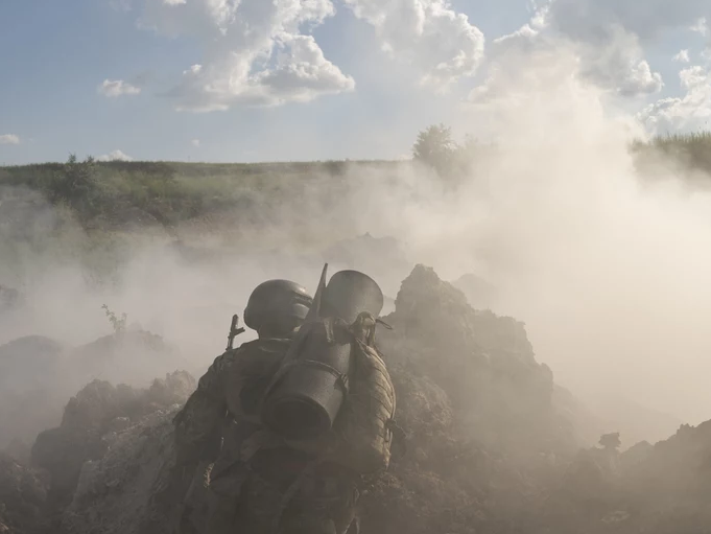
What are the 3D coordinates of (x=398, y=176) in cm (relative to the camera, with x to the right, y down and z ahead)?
(170, -364, 2919)

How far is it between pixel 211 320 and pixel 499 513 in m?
9.21

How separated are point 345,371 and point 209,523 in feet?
5.08

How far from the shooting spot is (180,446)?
626 cm

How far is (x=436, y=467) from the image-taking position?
656 centimetres

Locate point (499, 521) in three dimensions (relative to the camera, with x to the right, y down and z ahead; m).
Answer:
(1.20, 2.13, 6.06)

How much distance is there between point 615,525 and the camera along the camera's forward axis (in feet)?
18.8

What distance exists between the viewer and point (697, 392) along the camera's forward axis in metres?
11.3

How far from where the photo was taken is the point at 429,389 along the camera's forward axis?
23.9ft

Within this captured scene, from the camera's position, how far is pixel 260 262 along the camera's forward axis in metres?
19.8

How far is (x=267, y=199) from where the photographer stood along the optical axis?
33867 millimetres

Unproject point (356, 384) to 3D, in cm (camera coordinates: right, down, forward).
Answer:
(1, 90, 559)

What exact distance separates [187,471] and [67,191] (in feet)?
98.0

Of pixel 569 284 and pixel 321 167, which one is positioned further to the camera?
pixel 321 167

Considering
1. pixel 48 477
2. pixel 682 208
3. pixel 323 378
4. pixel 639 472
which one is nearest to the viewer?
pixel 323 378

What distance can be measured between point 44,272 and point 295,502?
50.6 ft

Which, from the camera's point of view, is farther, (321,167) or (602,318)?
(321,167)

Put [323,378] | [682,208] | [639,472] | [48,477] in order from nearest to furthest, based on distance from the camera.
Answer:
1. [323,378]
2. [639,472]
3. [48,477]
4. [682,208]

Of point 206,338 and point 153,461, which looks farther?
point 206,338

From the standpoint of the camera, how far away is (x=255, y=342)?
6199 millimetres

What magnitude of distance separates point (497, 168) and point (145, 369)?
1303 cm

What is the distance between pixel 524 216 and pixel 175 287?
8.94 m

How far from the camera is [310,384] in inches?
204
